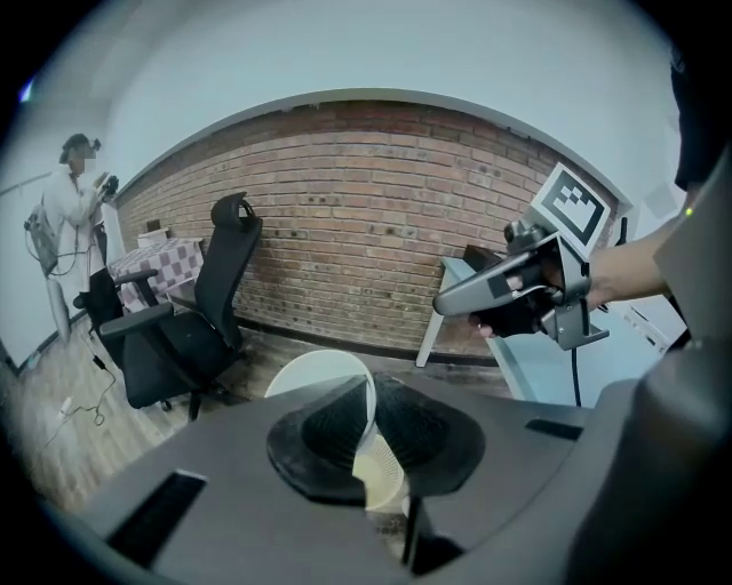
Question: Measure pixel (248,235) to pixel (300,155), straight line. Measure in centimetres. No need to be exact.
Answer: 47 cm.

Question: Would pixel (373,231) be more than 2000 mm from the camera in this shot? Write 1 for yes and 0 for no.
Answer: 0

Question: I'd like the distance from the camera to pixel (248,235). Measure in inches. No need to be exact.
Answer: 24 in.

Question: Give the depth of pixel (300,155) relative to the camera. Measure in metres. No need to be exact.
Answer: 0.69 m.

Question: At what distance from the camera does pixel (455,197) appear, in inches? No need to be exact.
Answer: 27 in.

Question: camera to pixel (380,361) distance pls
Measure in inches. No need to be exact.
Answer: 45 in.

